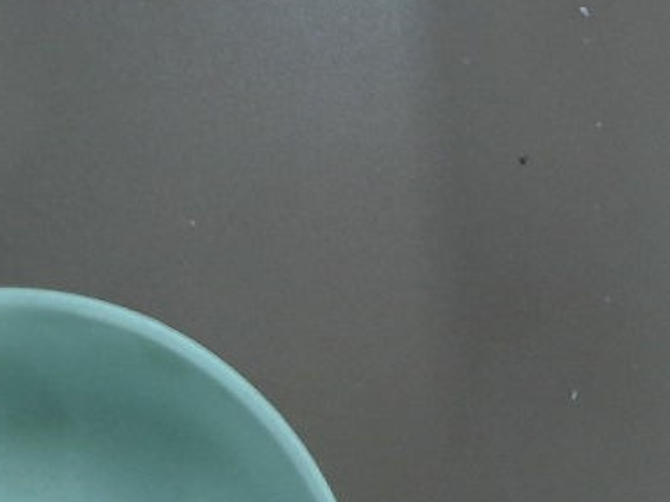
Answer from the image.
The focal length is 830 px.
camera depth of the spot at pixel (540, 347) - 21 cm
the spot at pixel (619, 192) camera distance - 22 cm
real distance the spot at pixel (18, 236) to the spot at pixel (270, 206) - 6 cm
3D dist the spot at pixel (540, 347) to the spot at pixel (179, 24) - 12 cm
viewer distance to the spot at pixel (381, 22) - 22 cm
